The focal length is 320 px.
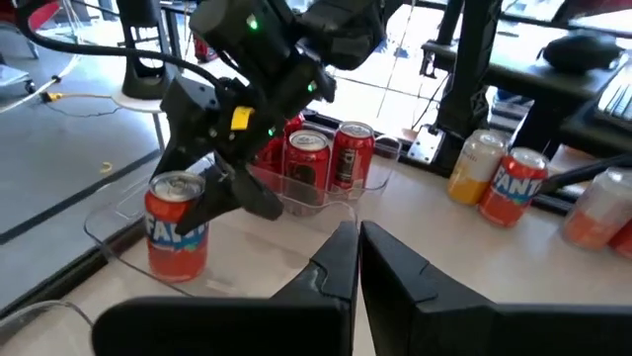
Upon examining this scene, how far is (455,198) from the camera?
57.9 cm

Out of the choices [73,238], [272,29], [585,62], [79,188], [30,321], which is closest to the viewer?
[272,29]

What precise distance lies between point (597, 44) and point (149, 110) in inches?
56.88

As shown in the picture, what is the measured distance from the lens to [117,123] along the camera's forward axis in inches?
94.73

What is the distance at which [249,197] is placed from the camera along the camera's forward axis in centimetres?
28.1

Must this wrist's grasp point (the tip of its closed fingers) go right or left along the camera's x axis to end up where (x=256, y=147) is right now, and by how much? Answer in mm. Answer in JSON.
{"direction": "left", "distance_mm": 71}

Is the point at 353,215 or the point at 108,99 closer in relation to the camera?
the point at 353,215

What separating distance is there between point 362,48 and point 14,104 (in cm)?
326.1

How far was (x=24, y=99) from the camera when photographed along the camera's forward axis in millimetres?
2521

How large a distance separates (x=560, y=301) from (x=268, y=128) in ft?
1.464

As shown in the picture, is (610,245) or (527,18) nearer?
(610,245)

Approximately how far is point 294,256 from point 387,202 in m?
0.205

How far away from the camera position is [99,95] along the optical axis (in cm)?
273.7

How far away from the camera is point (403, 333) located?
0.201 feet

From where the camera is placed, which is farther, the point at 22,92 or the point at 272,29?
the point at 22,92

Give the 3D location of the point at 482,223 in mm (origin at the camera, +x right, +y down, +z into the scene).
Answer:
(277, 72, 539)

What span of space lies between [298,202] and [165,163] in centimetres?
19.6

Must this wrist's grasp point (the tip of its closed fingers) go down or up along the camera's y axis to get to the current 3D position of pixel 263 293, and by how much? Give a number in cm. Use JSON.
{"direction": "down", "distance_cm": 11.8}

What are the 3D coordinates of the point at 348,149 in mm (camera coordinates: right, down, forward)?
(43, -47, 476)

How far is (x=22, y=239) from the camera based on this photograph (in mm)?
1472

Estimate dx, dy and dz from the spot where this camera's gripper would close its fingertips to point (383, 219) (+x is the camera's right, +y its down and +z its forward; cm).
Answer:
(9.6, 4.3, 41.5)

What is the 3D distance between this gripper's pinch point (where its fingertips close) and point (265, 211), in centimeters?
19.1

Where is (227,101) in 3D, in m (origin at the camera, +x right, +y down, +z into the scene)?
(-0.080, -0.070, 0.281)

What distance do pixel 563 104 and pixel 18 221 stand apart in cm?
227.9

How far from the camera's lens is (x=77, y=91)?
2.762 metres

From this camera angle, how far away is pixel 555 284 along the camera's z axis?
448 mm

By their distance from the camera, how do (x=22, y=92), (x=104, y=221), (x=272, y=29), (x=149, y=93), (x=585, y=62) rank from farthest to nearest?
(x=22, y=92), (x=149, y=93), (x=585, y=62), (x=104, y=221), (x=272, y=29)
